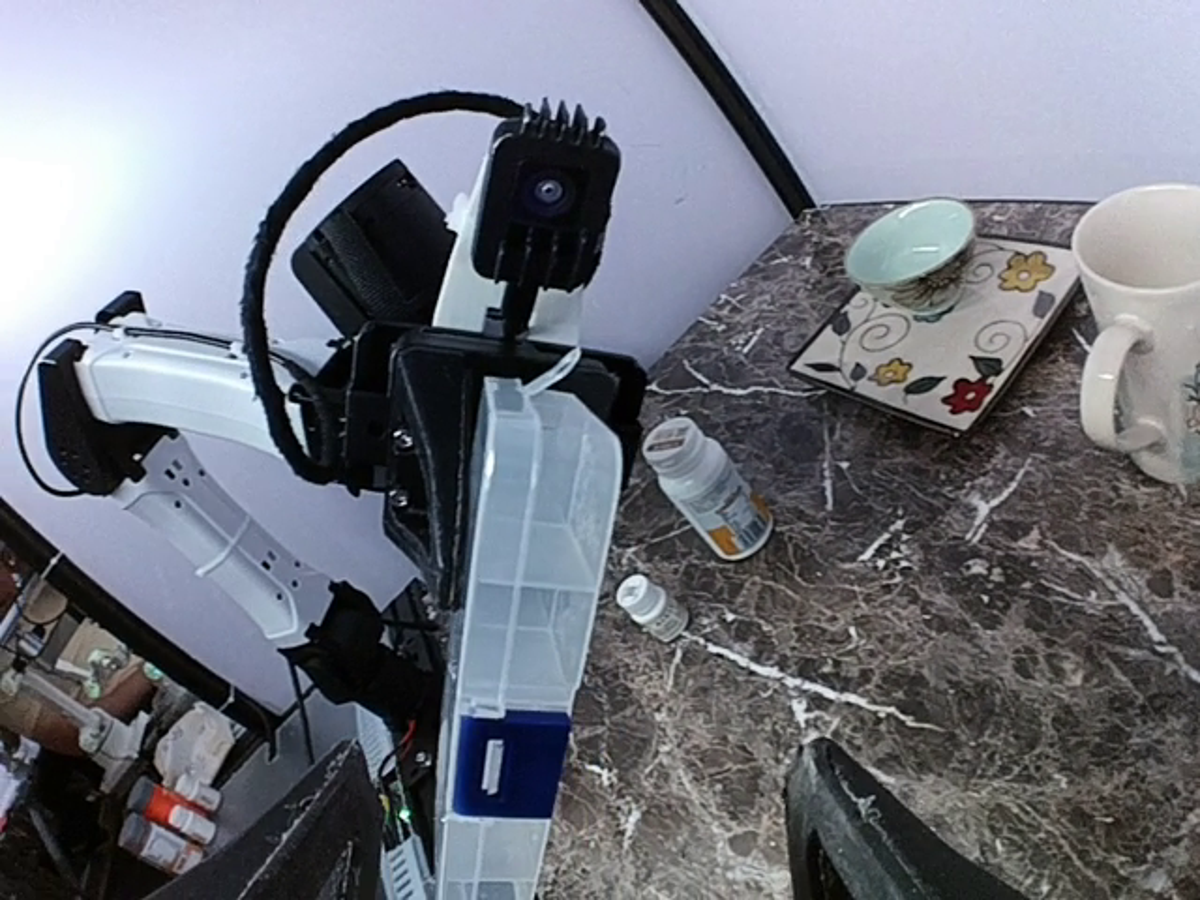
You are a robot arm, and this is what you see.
The floral tile located at 934,370 lies at a distance from the small white vial located at 702,482 of about 204 millimeters.
The small white vial located at 702,482 lies at roughly 411 millimeters from the camera.
The range from the camera to the floral tile is 430 millimeters.
The span of the small white vial located at 702,482 from edge to edge is 46 millimeters.
